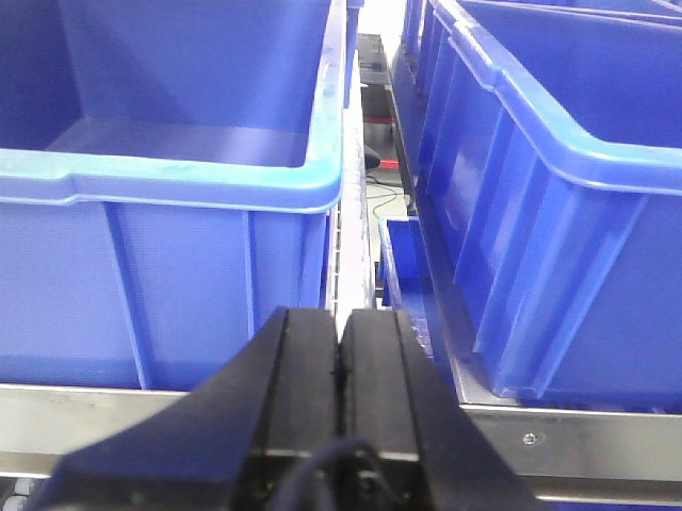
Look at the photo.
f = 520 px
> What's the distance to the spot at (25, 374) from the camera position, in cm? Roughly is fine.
32 centimetres
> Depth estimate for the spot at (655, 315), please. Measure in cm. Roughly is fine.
28 centimetres
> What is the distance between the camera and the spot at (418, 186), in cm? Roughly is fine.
54 centimetres
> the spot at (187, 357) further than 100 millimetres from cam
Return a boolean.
true
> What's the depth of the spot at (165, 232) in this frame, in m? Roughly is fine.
0.25 metres
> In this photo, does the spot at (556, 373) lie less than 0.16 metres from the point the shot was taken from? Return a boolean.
false
